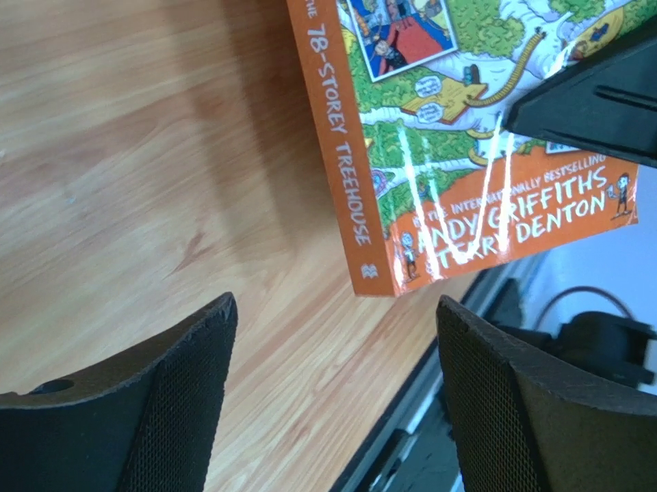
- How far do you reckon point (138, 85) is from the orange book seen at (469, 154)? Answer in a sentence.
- The direct distance between point (138, 85) and the orange book seen at (469, 154) works out to 15.1 cm.
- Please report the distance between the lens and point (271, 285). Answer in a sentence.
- From the look of it, point (271, 285) is 26.3 cm from the camera.
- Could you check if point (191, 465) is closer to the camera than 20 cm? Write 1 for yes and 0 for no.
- 1
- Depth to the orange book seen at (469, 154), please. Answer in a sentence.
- The camera sees the orange book seen at (469, 154) at a depth of 19.4 cm.
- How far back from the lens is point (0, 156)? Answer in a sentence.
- In this image, the depth of point (0, 156) is roughly 16.5 cm.
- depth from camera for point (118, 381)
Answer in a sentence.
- Point (118, 381) has a depth from the camera of 8.0 cm.
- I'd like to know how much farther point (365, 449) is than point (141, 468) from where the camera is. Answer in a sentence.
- Measured from the camera, point (365, 449) sits behind point (141, 468) by 25.2 cm.
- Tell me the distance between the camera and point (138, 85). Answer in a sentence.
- From where the picture was taken, point (138, 85) is about 20.1 cm away.
